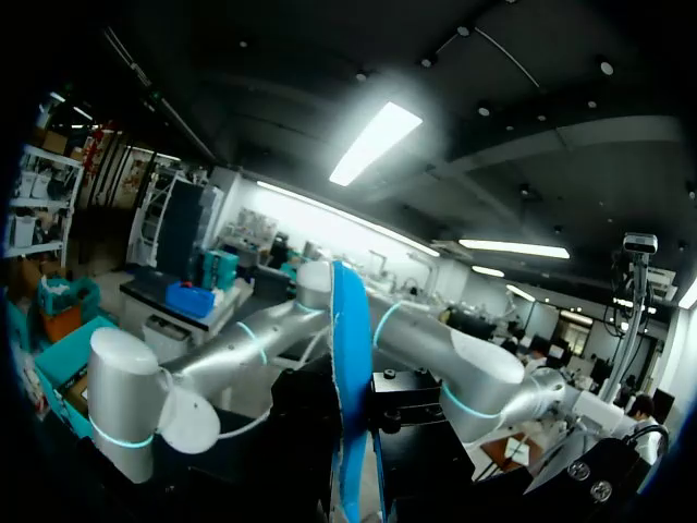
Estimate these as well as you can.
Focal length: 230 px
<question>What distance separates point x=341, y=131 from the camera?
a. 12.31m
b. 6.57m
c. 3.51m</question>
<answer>c.</answer>
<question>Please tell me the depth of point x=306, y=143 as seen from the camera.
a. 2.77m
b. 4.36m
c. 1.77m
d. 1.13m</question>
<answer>b.</answer>
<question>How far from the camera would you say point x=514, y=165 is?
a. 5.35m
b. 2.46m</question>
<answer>b.</answer>
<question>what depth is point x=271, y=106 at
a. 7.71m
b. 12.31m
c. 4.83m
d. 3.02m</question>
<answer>d.</answer>
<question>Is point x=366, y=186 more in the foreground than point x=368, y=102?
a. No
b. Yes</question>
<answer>a.</answer>
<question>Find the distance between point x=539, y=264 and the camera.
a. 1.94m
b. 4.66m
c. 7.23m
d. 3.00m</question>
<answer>b.</answer>
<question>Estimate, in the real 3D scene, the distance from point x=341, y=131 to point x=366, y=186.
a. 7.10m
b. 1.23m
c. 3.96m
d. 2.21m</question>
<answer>d.</answer>
